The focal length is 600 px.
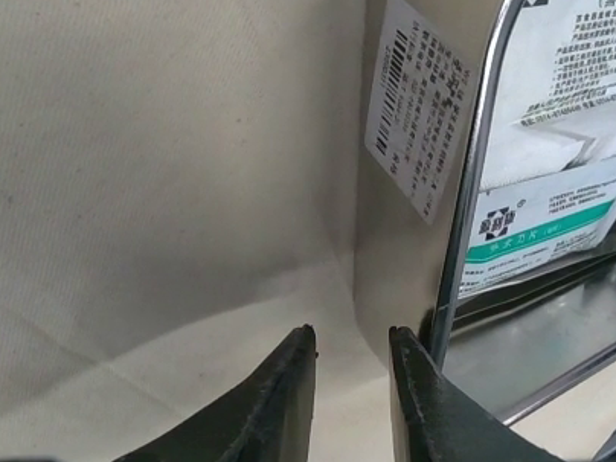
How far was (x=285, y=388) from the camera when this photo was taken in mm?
107

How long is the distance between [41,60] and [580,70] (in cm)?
12.1

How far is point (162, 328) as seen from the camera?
0.481 feet

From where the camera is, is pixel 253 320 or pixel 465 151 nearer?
pixel 465 151

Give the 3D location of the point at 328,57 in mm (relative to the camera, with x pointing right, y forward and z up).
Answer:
(4, 125, 36)

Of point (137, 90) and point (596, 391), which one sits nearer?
point (137, 90)

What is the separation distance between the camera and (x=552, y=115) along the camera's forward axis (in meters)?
0.149

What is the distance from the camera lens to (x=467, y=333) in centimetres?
20.4

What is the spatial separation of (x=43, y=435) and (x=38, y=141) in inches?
3.01

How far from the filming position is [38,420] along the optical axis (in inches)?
5.67

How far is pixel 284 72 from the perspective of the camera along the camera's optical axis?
0.122 m

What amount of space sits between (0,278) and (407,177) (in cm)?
8.1

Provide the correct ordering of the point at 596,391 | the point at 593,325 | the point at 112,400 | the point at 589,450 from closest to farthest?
the point at 112,400 < the point at 593,325 < the point at 596,391 < the point at 589,450

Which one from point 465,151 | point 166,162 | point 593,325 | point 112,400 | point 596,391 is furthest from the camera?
point 596,391

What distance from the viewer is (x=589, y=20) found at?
0.445ft

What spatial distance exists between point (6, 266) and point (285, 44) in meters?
0.067

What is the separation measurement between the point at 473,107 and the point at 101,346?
3.88 inches

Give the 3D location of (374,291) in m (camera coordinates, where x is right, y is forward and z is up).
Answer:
(0.018, 0.156, -0.016)

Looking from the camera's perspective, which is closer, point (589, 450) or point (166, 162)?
point (166, 162)

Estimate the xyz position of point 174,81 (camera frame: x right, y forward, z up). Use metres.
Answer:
(-0.024, 0.113, 0.027)

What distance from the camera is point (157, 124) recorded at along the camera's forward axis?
0.117 meters

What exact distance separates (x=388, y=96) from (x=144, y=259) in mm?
62

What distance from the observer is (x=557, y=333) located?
0.679 feet
